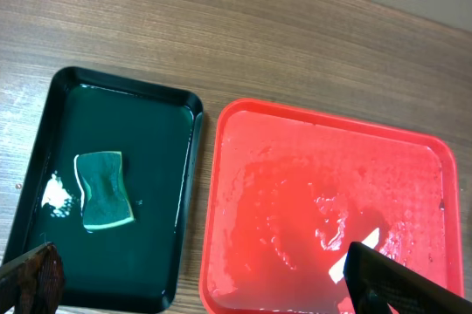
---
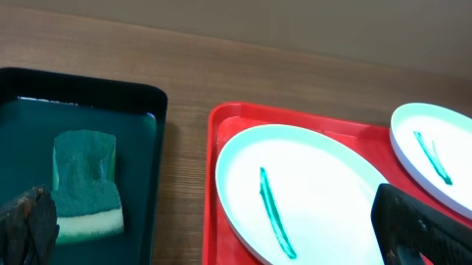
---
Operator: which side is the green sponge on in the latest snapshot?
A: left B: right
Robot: A
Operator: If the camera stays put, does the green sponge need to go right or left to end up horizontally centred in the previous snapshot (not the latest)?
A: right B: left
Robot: A
